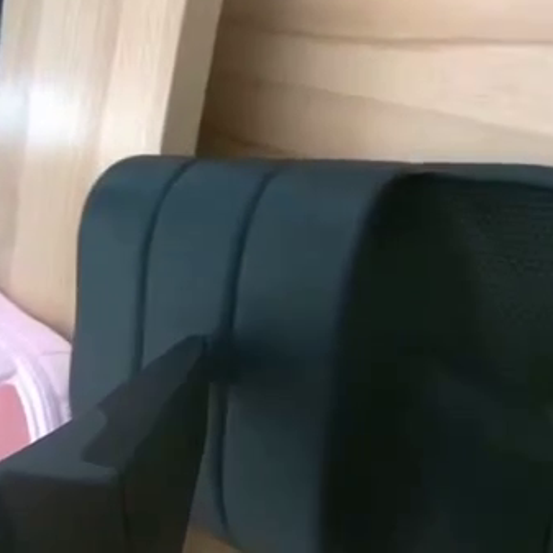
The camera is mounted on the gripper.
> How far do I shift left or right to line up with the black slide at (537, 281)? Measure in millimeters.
Right by 39 mm
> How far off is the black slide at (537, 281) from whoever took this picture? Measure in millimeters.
Approx. 95 mm
